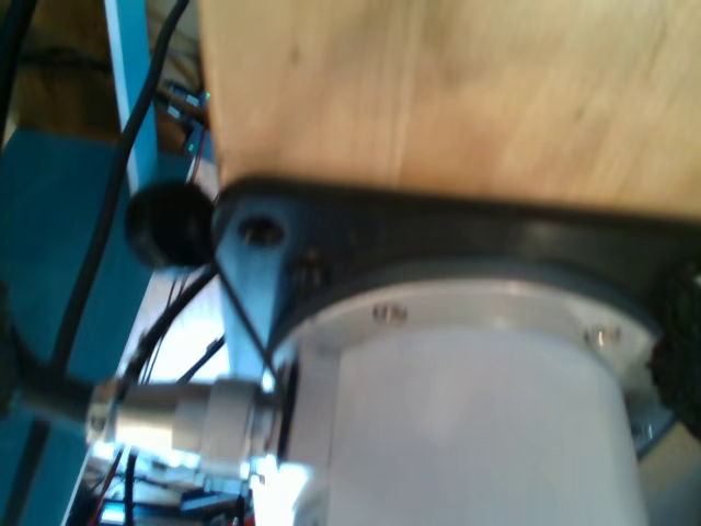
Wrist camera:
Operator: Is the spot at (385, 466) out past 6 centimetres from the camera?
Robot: yes
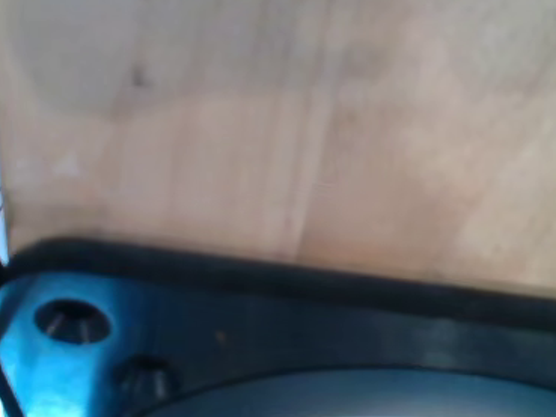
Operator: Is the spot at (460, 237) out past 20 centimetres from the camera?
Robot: no
